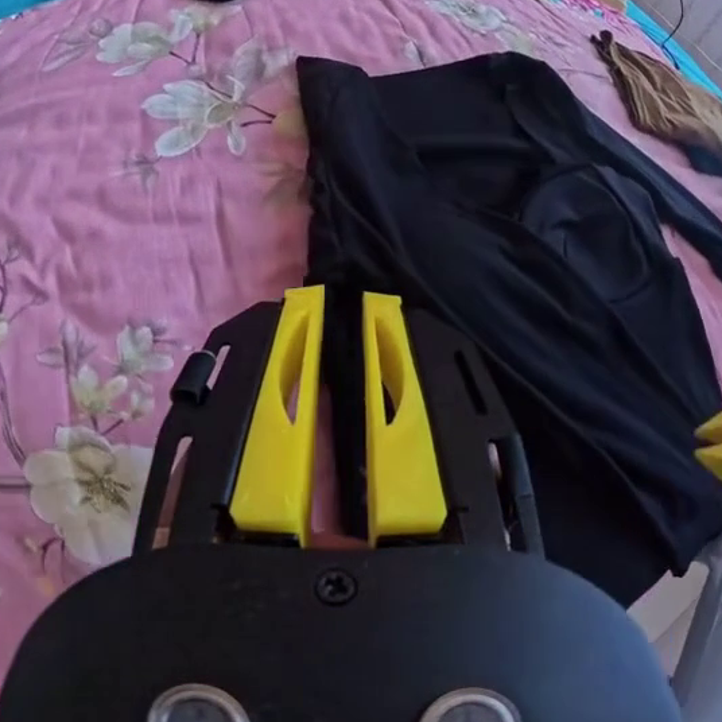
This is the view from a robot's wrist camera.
How far would I have to move to get from the surface at [616, 138] to the surface at [318, 181] in a straight line?
1. 32.2 cm 2. 8.0 cm 3. 64.5 cm 4. 16.0 cm
=> 1.
How far would I have to move to get from the surface at [251, 408] to the surface at [81, 214] in a straight line?
1. 21.2 cm 2. 32.9 cm
=> 1.
How far would I have to move to get from the surface at [236, 53] to the surface at [260, 201] in a straight line?
1. 32.9 cm 2. 17.0 cm
=> 2.
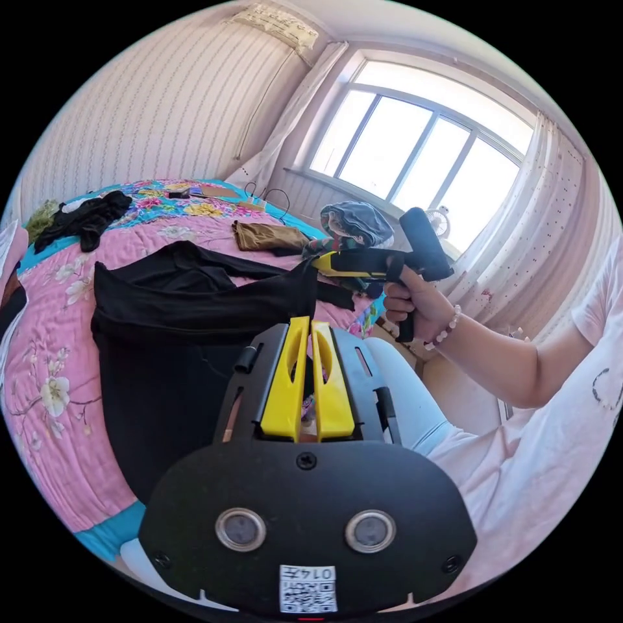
How far would I have to move to get from the surface at [172, 234] to the surface at [382, 220] in a straight line?
1. 75.4 cm 2. 39.6 cm
=> 1.
How far would I have to move to get from the surface at [335, 198] to the surface at [383, 196] in a straight line?
1. 89.1 cm 2. 190.9 cm 3. 41.5 cm 4. 19.4 cm
=> 3.
How far would I have to move to get from the surface at [225, 233] to the surface at [204, 204] in a straight line?
1. 80.2 cm 2. 40.6 cm
=> 2.
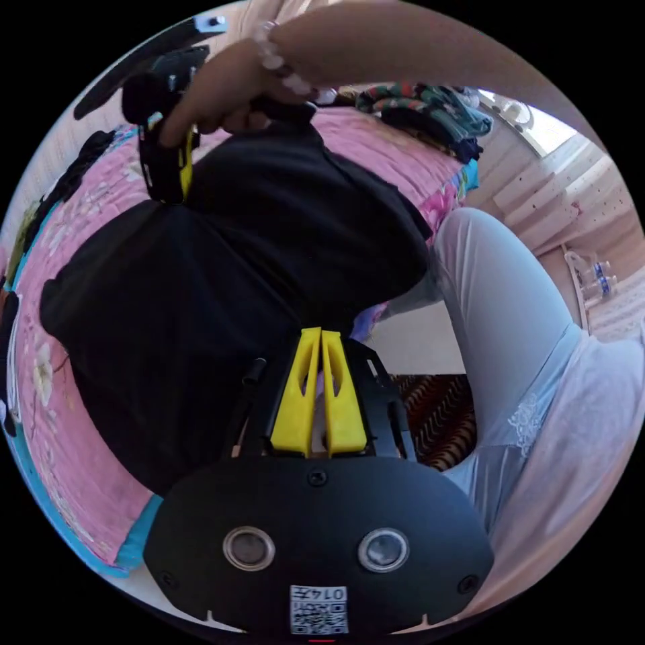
How far would I have to move to get from the surface at [458, 410] to the surface at [264, 429] in a straight line?
1. 55.9 cm 2. 28.1 cm 3. 221.5 cm 4. 111.3 cm
=> 2.
How far would I have to move to get from the surface at [301, 470] to the surface at [269, 390] in a straight line?
1. 1.7 cm 2. 2.6 cm 3. 3.9 cm 4. 5.8 cm
=> 3.
How far would I have to move to get from the surface at [324, 491] to the surface at [370, 163] in a straight line?
1. 60.6 cm 2. 31.1 cm 3. 118.1 cm
=> 2.
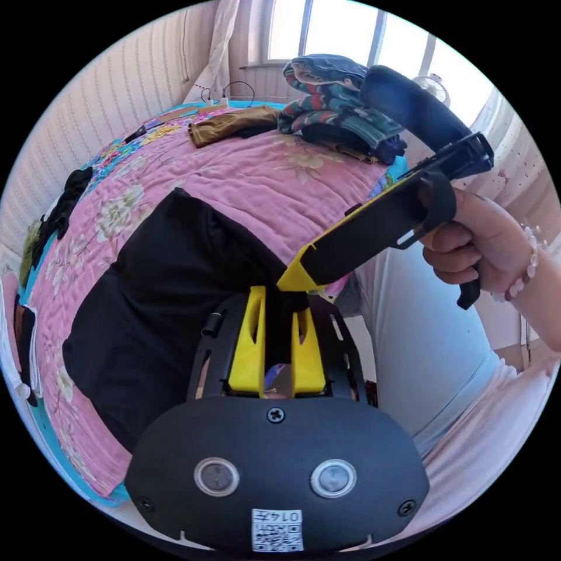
How far would I have to move to get from the surface at [379, 362] to the surface at [382, 349] in a straight line?
=> 2.0 cm
How far would I have to move to get from the surface at [266, 142] to the surface at [376, 262] in a straight line?
1. 37.5 cm 2. 22.4 cm 3. 13.4 cm
=> 1.
How far would I have to move to get from the surface at [287, 227] to the surface at [257, 155] in a straight line?
1. 47.4 cm 2. 10.1 cm 3. 21.8 cm 4. 4.6 cm
=> 3.
